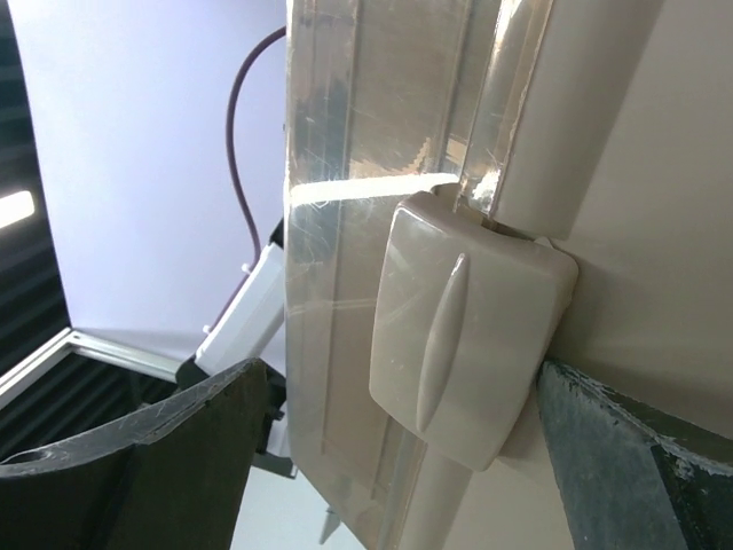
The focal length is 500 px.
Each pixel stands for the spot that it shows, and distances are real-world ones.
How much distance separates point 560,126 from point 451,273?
0.141 feet

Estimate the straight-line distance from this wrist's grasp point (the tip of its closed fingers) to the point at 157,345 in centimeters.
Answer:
101.3

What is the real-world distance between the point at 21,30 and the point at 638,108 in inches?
37.08

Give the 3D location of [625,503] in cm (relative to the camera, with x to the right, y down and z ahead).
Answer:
(4.5, 4.0, 8.3)

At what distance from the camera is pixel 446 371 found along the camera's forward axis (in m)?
0.136

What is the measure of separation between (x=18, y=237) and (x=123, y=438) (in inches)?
115.32

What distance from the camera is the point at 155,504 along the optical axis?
0.272ft

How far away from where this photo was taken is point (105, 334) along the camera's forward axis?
1.081 m

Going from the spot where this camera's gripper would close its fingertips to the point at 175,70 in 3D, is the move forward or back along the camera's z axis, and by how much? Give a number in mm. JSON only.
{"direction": "forward", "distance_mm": 585}

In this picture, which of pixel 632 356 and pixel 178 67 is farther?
pixel 178 67

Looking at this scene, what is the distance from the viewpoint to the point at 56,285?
2828 millimetres

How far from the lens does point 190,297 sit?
957mm

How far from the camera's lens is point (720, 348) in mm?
99

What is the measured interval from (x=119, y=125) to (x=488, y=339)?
32.93 inches

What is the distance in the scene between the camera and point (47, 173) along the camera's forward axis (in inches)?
35.49

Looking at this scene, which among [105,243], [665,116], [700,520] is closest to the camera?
[700,520]

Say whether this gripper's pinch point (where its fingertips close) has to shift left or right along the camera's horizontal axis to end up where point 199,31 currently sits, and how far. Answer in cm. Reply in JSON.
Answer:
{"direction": "left", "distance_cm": 23.4}

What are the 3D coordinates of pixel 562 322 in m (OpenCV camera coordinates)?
(0.051, 0.012, 0.125)

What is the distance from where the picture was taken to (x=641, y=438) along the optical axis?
0.079 metres

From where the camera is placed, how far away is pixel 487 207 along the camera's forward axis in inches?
5.07

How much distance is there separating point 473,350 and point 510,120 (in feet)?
0.192

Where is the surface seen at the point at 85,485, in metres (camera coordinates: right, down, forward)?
(-0.036, 0.027, 0.066)

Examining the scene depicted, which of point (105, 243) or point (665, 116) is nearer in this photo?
point (665, 116)

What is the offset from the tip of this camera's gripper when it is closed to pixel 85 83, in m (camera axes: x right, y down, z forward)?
(-0.435, -0.319, 0.640)

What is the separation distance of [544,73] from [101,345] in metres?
1.142

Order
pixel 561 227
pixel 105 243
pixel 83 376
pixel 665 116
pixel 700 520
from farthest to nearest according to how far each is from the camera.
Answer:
1. pixel 83 376
2. pixel 105 243
3. pixel 561 227
4. pixel 665 116
5. pixel 700 520

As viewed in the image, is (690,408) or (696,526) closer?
(696,526)
